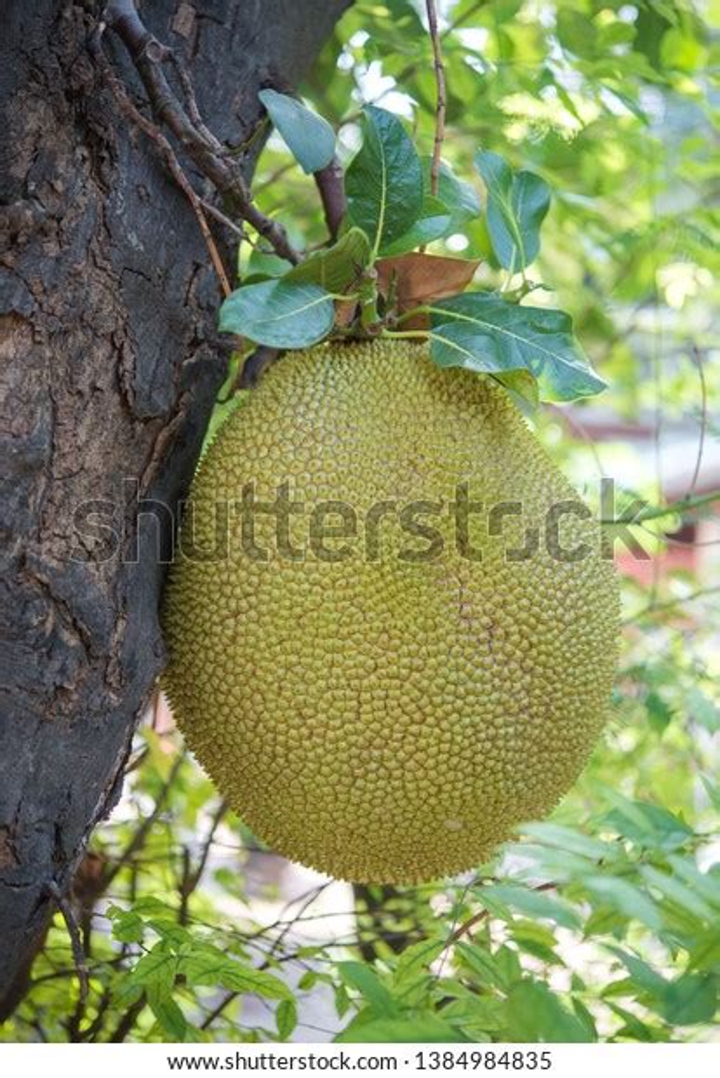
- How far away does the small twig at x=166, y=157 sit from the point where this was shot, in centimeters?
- Its depth is about 134.8 cm.
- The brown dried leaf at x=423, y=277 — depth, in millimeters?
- Close to 1446 mm.
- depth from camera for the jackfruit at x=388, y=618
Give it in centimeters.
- Roughly 133.6 cm from the viewpoint.
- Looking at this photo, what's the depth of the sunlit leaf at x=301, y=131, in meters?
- About 1.386 m from the camera.
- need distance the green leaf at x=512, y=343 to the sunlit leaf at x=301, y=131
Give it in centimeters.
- Roughly 20.9 cm in a straight line.
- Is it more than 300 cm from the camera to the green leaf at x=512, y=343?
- no
